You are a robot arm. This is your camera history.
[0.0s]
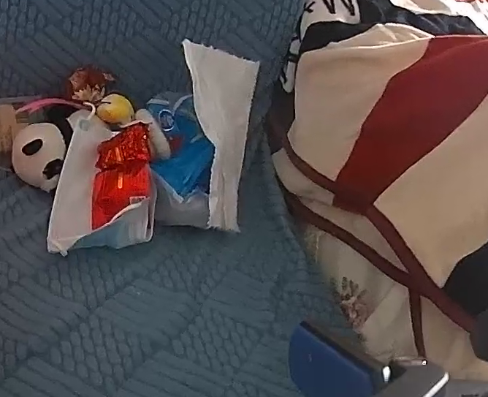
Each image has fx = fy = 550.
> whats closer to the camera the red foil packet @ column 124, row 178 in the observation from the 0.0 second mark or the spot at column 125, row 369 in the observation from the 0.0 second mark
the spot at column 125, row 369 in the observation from the 0.0 second mark
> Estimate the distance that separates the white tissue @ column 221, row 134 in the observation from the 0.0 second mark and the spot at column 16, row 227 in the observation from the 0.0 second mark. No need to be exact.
22 centimeters
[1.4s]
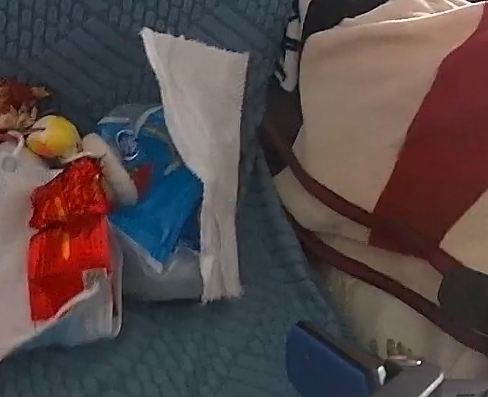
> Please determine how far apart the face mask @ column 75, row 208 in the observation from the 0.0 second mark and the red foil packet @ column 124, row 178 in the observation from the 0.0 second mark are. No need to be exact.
5 centimeters
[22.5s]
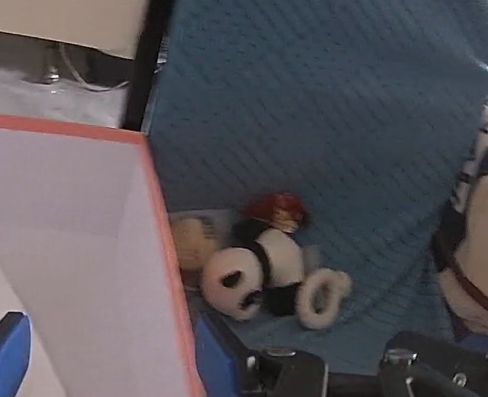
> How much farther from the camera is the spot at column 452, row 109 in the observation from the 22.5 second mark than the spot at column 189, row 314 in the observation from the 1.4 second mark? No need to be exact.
18 centimeters
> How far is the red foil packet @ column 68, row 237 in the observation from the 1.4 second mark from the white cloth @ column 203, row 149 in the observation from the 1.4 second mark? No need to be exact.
11 centimeters
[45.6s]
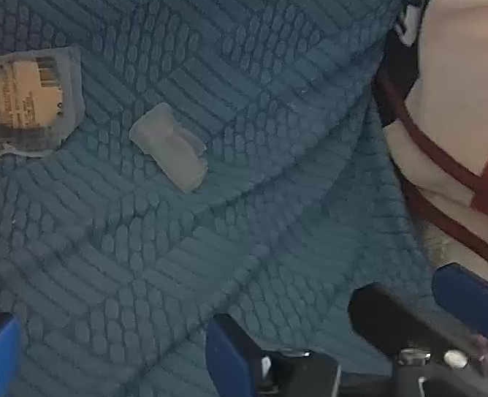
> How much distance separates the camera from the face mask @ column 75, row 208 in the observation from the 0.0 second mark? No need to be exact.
49 centimeters
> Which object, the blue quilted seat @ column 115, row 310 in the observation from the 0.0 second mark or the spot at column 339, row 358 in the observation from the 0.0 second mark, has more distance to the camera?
the blue quilted seat @ column 115, row 310 in the observation from the 0.0 second mark
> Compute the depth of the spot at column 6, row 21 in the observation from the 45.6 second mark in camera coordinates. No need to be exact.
34 centimeters
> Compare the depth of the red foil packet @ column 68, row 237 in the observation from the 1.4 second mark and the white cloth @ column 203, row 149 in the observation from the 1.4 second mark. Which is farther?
the white cloth
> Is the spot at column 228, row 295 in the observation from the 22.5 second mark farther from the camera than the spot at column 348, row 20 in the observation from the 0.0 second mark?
no
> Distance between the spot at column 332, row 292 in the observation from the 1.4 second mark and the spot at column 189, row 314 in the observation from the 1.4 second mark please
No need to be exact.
13 centimeters
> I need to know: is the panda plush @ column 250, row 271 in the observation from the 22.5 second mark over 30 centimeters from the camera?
yes
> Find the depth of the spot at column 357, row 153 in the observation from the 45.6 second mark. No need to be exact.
47 centimeters
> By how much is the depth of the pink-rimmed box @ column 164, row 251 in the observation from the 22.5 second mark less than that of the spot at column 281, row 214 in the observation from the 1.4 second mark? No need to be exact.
9 centimeters
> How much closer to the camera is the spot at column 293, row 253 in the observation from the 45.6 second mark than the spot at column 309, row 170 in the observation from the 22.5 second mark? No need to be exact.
16 centimeters
